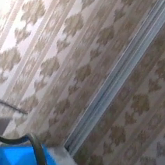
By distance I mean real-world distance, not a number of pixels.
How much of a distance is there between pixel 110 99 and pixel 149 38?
23.9 centimetres

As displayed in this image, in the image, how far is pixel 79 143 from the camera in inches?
44.55

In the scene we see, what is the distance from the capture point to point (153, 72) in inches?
38.63

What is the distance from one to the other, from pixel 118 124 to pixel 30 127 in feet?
0.966

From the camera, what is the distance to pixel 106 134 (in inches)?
42.33

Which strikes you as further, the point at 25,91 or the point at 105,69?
the point at 105,69

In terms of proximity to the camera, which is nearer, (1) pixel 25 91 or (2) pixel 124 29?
(1) pixel 25 91

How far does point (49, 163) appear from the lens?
798 mm

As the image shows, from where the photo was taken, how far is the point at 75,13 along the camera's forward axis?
78.8 cm

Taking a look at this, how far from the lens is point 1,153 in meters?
0.709

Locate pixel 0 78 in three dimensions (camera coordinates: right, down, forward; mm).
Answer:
(-211, -11, 762)

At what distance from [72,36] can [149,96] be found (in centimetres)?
32.4

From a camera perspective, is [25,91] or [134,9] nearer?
[25,91]

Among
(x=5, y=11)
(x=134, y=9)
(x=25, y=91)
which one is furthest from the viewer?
(x=134, y=9)

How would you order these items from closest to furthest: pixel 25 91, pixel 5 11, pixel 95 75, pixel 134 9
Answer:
1. pixel 5 11
2. pixel 25 91
3. pixel 134 9
4. pixel 95 75

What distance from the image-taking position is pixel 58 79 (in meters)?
0.902

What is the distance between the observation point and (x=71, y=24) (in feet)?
2.629

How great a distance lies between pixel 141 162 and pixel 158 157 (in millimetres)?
60

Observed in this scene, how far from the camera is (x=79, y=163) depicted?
3.738 feet

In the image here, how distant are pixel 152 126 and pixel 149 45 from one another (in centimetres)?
25.4

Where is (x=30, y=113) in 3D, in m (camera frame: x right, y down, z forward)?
(-0.161, 0.094, 0.917)

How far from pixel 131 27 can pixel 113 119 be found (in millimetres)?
315

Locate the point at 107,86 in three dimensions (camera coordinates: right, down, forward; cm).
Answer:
(8.3, 1.4, 105.6)
